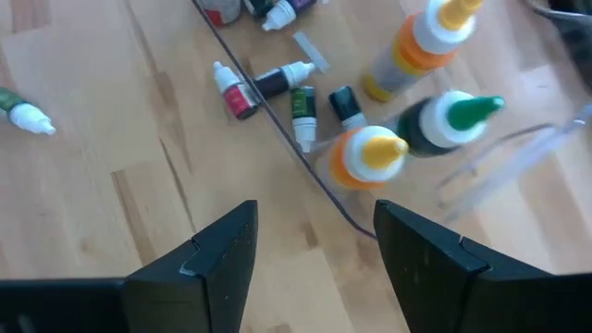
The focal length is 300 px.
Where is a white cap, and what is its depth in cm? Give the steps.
Location: (28, 117)
Opposite edges: (28, 129), (39, 109)
Span in pixels = sqrt((39 - 28)^2 + (129 - 109)^2) = 23 px
Actual span ≈ 1.6 cm
Depth = focal length * actual span / span in pixels = 300 * 1.6 / 23 = 20.9 cm
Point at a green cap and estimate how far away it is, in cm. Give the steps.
Location: (469, 111)
Opposite edges: (449, 123), (495, 96)
Span in pixels = sqrt((495 - 449)^2 + (123 - 96)^2) = 53 px
Actual span ≈ 2.3 cm
Depth = focal length * actual span / span in pixels = 300 * 2.3 / 53 = 13.0 cm
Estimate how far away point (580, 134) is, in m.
0.26
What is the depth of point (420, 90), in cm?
25.6
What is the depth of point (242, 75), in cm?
24.2
